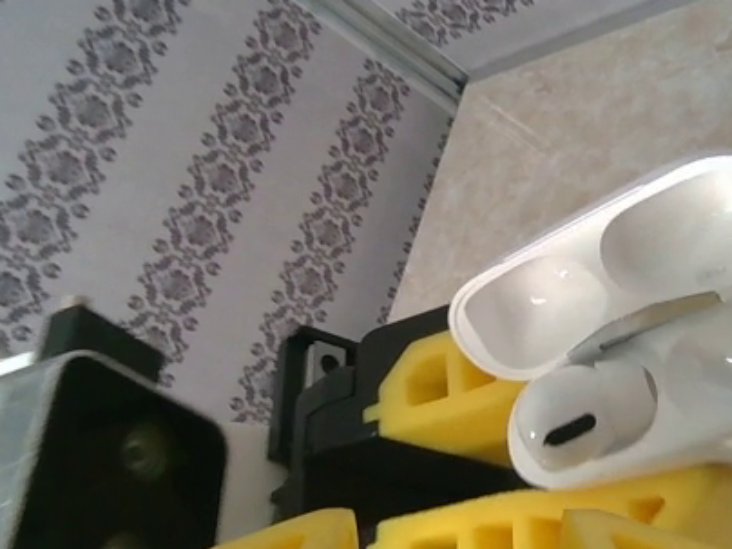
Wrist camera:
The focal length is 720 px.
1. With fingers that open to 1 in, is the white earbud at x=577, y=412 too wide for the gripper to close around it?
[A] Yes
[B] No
[B]
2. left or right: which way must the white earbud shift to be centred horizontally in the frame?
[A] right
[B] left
[B]
